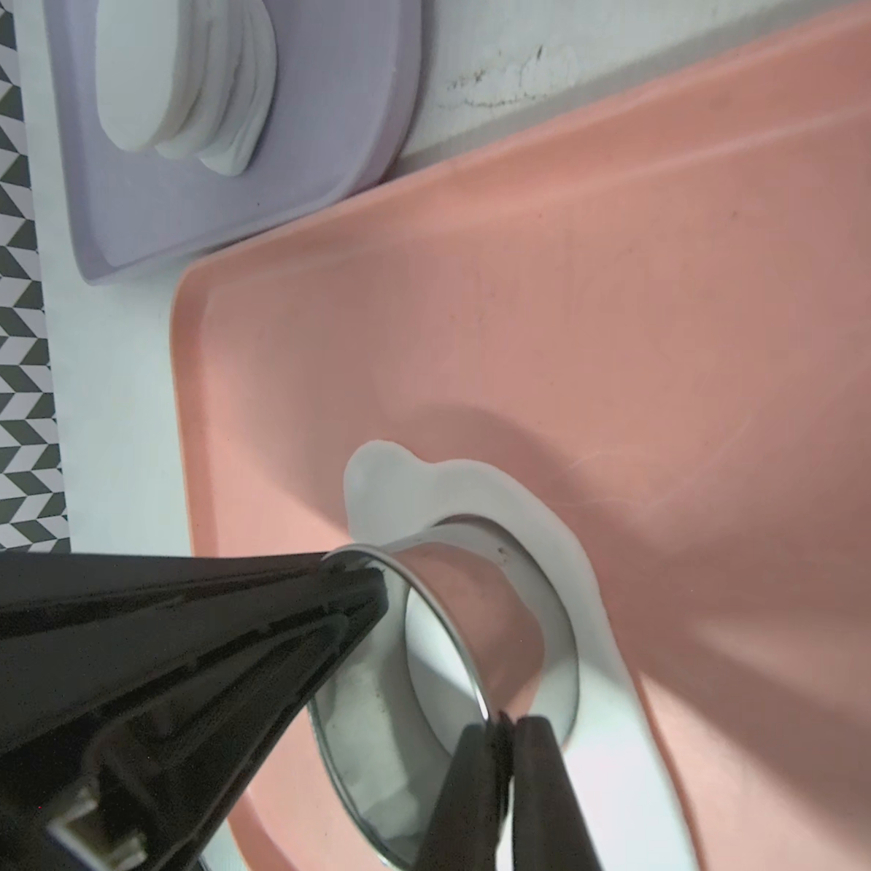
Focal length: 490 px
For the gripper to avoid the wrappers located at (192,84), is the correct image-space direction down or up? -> down
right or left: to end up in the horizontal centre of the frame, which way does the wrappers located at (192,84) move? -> right
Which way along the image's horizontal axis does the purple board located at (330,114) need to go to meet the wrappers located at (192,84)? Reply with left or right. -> left
